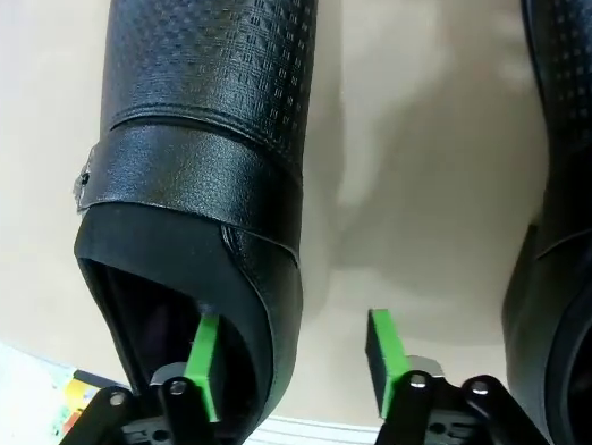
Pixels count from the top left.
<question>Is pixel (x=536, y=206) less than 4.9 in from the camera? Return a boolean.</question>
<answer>false</answer>
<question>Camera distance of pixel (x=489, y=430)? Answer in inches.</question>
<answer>approx. 3.3 in</answer>
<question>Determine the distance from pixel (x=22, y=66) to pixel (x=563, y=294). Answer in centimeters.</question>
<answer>approx. 27.6 cm</answer>
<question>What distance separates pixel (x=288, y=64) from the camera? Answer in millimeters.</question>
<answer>approx. 120 mm</answer>
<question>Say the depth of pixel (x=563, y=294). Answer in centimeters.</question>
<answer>approx. 10.6 cm</answer>
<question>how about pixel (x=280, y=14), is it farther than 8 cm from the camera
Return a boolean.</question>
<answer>true</answer>
